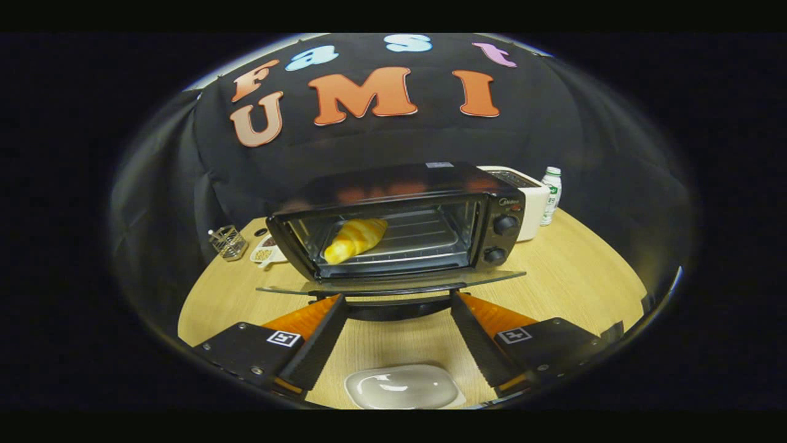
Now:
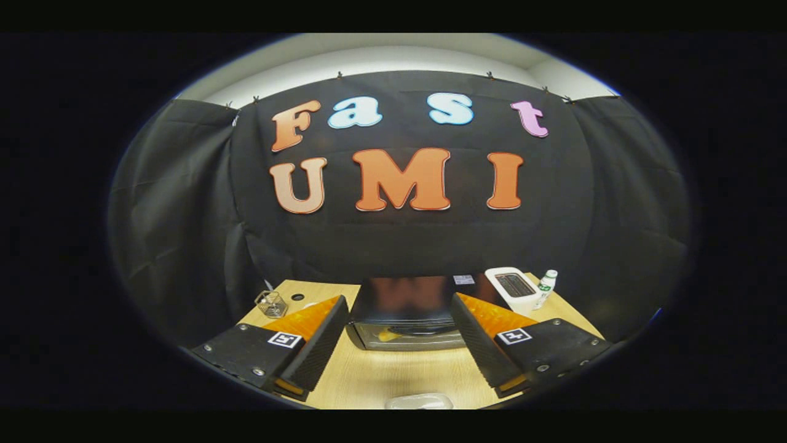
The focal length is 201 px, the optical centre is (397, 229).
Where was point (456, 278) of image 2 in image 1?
[429, 164]
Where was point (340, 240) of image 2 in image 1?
[301, 159]
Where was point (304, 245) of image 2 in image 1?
[267, 175]
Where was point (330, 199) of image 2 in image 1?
[288, 123]
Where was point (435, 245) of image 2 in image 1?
[406, 146]
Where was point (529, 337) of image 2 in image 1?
on the gripper
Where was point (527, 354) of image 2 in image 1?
on the gripper
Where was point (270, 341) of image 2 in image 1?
on the gripper
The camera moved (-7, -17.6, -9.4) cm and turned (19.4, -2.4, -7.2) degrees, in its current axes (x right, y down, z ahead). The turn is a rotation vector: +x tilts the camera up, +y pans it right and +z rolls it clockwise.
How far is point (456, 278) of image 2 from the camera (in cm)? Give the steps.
Match in image 1: (429, 164)
Lens distortion: too large to triangulate
Estimated depth ≈ 57.1 cm
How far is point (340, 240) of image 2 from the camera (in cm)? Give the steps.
Match in image 1: (301, 159)
Lens distortion: too large to triangulate
Estimated depth ≈ 88.9 cm
